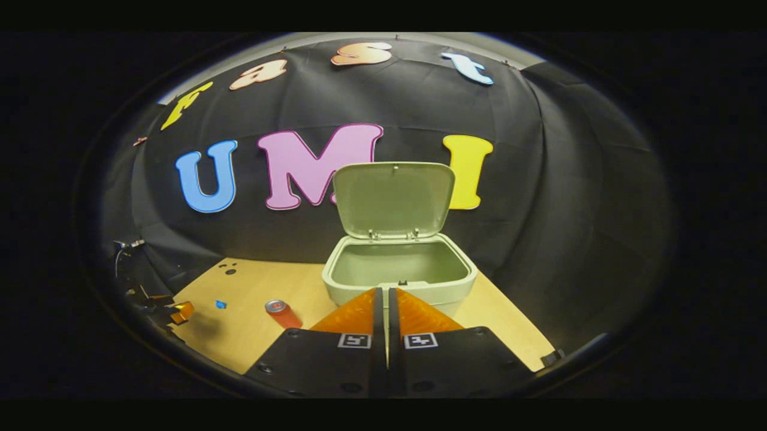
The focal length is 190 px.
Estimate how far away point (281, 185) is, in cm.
49.9
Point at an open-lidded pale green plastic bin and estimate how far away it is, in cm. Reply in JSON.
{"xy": [395, 250], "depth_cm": 39.8}
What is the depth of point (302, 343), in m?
0.061
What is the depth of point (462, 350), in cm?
5.6
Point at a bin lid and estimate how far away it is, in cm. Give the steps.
Location: (392, 193)
Endpoints: (336, 199), (450, 199)
Size in the image = 450 - 336 = 114 px
Real size ≈ 22.2 cm
Distance = focal length × real size / size in the image = 190 × 22.2 / 114 = 37.0 cm
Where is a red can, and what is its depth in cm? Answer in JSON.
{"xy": [278, 309], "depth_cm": 34.3}
